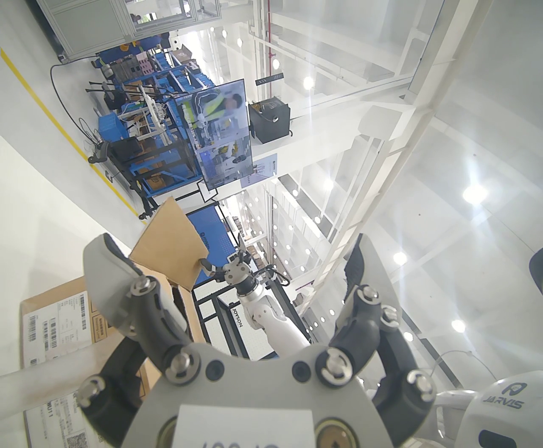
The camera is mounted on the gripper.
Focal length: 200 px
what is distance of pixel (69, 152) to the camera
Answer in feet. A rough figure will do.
6
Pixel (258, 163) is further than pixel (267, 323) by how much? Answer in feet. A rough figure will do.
11
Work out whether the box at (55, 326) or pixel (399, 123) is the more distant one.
pixel (399, 123)
